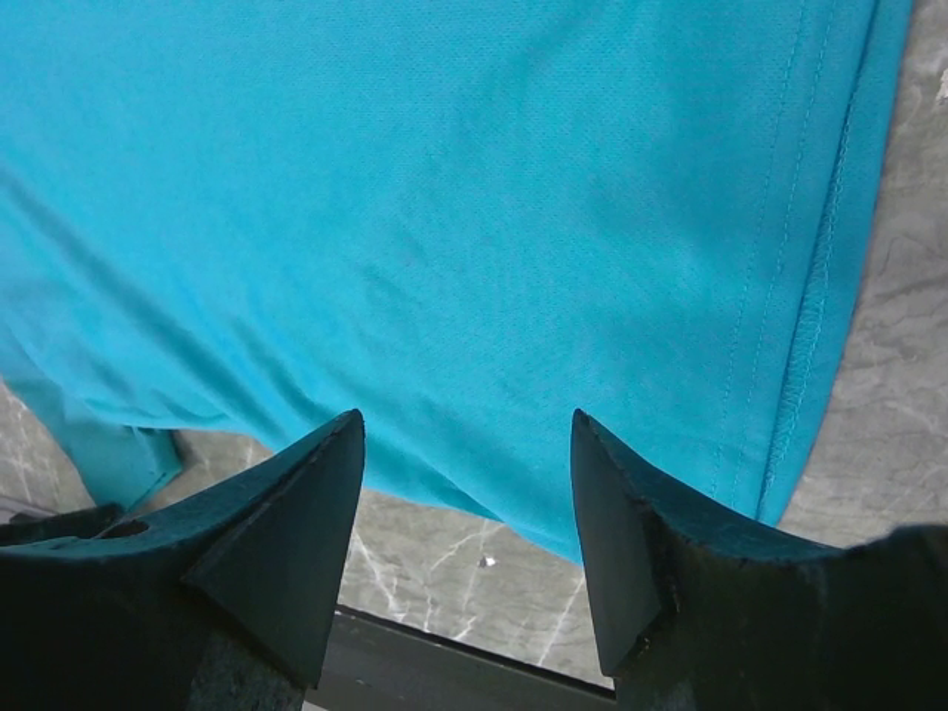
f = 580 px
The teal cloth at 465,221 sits 103mm from the gripper's fingertips.
